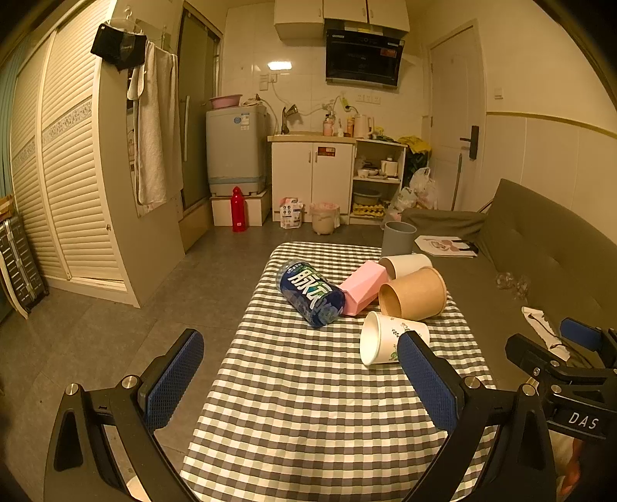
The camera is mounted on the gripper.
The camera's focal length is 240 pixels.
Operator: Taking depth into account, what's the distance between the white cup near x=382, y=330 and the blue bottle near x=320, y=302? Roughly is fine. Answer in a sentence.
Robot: The actual distance between the white cup near x=382, y=330 and the blue bottle near x=320, y=302 is close to 10 cm.
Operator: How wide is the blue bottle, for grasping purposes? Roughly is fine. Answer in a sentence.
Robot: The real width of the blue bottle is roughly 7 cm.
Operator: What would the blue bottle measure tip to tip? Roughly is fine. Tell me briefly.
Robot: The length of the blue bottle is about 12 cm.
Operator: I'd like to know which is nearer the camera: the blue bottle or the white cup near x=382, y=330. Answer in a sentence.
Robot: Of the blue bottle and the white cup near x=382, y=330, the one in front from the camera's view is the white cup.
